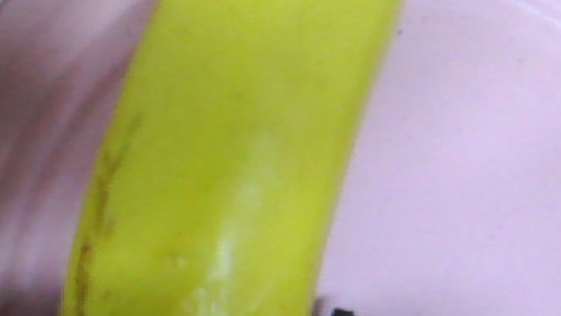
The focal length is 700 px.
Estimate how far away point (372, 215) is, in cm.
14.2
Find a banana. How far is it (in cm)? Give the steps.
Pixel: (224, 155)
Endpoints: (76, 236), (317, 274)
Size in the image = √((317 − 76)² + (274 − 236)²) = 244 px
Real size ≈ 3.6 cm
Distance = focal length × real size / size in the image = 700 × 3.6 / 244 = 10.3 cm
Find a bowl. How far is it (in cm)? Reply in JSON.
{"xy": [483, 248], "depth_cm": 14.4}
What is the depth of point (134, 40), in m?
0.131
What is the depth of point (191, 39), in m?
0.098
